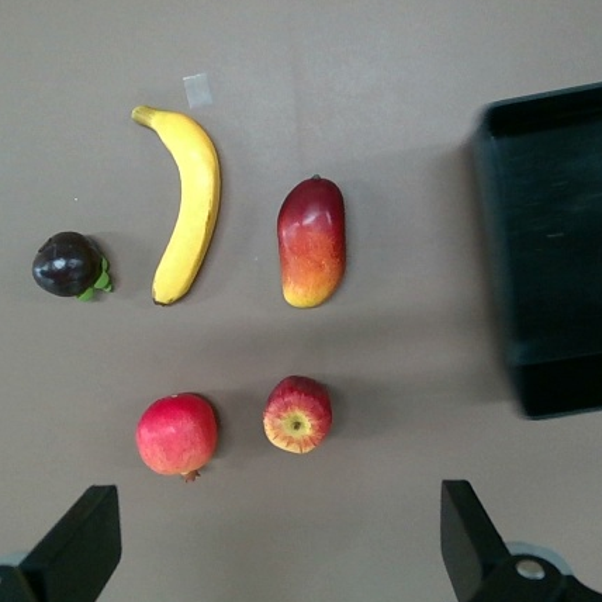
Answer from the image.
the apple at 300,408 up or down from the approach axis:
down
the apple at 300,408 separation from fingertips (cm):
35.1
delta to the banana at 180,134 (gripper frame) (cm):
11.7 to the left, then 17.5 up, then 35.5 forward
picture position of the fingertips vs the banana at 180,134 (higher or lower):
lower
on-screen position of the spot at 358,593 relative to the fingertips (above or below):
below
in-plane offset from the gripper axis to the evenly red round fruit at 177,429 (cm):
12.4 to the left, then 10.3 down
